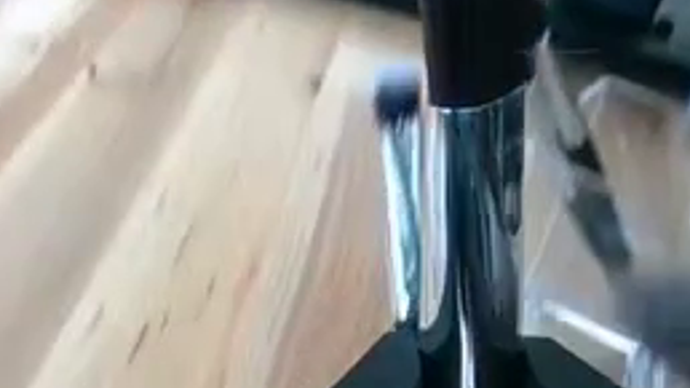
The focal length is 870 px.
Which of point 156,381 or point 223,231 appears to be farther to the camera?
point 223,231

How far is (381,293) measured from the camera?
27.2 cm

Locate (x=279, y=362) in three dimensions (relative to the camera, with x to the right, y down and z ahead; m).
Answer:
(-0.018, 0.047, 0.241)

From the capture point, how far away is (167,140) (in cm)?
31.7

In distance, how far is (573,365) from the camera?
0.310ft

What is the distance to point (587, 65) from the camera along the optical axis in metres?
0.427

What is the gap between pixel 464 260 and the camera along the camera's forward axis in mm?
91

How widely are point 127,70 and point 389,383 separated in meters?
0.287

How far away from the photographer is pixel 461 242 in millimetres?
91

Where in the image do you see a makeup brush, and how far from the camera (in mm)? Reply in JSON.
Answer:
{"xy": [474, 145], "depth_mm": 88}

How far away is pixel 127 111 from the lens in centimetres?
32.8

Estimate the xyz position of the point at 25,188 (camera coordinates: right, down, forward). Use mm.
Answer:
(-101, -1, 281)

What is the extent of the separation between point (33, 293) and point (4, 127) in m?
0.084

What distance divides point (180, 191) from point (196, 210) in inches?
0.42

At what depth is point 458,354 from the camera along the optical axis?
9.3 cm

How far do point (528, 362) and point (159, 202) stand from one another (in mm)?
210

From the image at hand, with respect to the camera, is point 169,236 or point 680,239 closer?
point 169,236

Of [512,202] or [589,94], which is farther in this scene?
[589,94]
